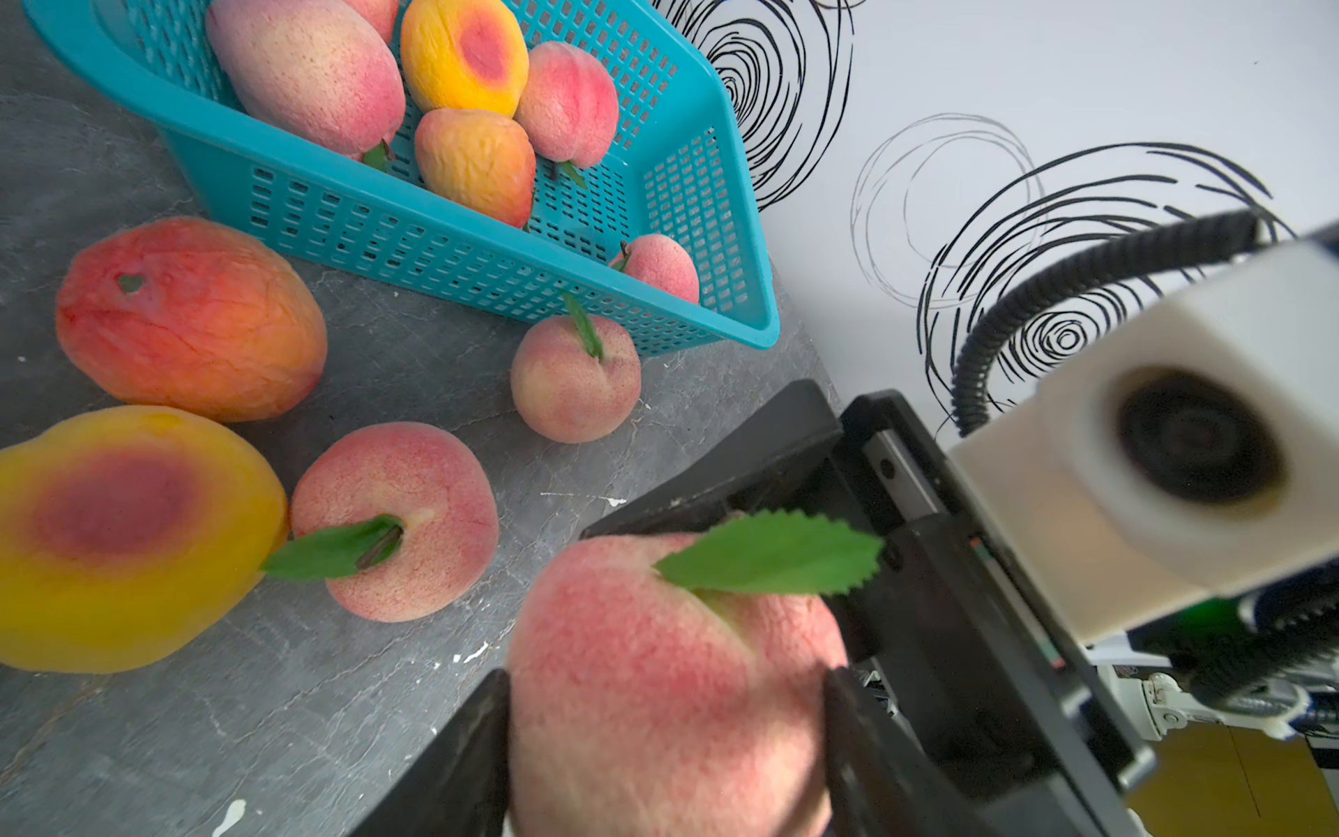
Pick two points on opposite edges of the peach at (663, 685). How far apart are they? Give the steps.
Physical size ~ 5.7 cm
Opposite edges: (511, 685), (821, 685)
Apparent size = 821 - 511 = 310 px
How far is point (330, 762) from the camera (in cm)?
19.6
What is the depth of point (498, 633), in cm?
25.6
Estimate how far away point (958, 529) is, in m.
0.118
